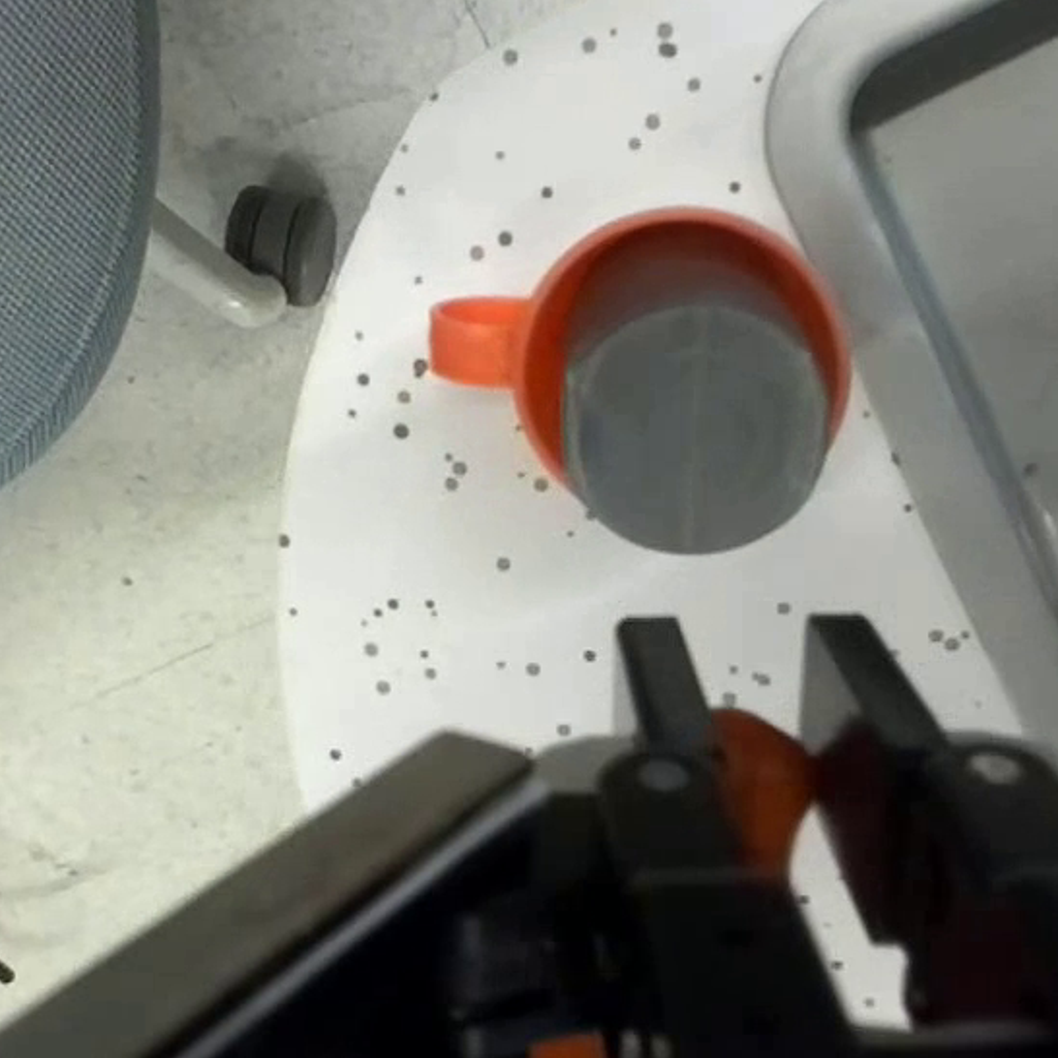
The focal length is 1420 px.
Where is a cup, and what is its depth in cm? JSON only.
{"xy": [667, 357], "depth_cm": 21.6}
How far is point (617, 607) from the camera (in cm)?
30.0
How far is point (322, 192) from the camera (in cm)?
81.6
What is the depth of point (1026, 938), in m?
0.100
